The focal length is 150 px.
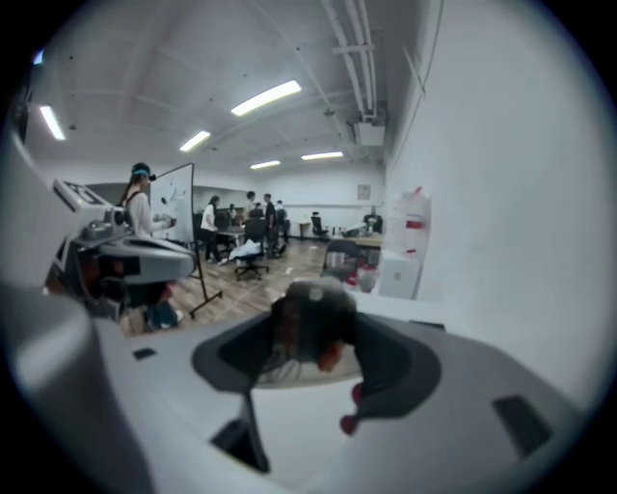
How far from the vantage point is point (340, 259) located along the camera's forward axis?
3.359 metres

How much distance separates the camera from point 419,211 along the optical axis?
0.867 m

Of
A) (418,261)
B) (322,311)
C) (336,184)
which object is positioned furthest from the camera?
(336,184)

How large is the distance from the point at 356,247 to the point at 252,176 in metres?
6.469

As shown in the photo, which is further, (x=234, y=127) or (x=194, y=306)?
(x=234, y=127)

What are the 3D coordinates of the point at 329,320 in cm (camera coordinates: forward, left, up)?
(9.0, -1.1, -5.3)

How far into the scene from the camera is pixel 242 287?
7.243ft

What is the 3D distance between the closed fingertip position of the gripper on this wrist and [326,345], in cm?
3.1

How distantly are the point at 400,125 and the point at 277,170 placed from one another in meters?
5.615

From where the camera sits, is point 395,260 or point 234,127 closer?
point 395,260

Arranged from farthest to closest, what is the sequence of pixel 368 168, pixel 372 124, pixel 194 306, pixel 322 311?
pixel 368 168 → pixel 372 124 → pixel 194 306 → pixel 322 311

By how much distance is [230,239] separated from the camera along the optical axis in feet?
12.016

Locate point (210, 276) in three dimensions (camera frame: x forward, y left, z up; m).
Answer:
(2.425, 1.993, -0.652)

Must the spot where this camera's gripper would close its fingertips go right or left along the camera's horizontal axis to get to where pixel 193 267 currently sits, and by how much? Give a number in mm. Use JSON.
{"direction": "left", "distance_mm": 124}

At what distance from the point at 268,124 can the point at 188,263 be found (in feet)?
14.504

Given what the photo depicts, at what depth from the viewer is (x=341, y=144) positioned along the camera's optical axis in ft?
13.142

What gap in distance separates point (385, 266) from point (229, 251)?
13.436 ft

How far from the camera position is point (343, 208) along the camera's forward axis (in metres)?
5.556

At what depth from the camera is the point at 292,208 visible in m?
6.284

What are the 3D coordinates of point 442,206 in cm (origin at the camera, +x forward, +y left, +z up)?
(64.7, -74.5, 20.7)

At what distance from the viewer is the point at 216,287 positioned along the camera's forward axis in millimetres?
2101

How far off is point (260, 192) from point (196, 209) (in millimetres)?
3069

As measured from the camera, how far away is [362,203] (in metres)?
5.239

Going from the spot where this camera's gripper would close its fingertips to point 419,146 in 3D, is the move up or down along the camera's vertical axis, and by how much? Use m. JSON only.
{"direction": "up", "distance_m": 0.904}

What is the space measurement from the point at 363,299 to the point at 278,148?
17.848 feet

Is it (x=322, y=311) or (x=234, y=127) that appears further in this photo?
(x=234, y=127)

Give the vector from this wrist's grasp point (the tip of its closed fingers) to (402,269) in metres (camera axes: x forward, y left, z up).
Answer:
(0.851, -0.668, -0.144)
